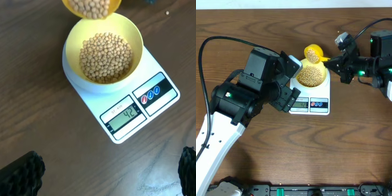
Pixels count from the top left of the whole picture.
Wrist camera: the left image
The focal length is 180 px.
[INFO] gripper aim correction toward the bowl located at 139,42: Right 44 mm and up 29 mm.
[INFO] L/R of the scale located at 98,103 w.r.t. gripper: Left.
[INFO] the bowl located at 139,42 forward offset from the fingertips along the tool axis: 215 mm.
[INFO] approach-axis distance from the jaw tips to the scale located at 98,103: 210 mm.
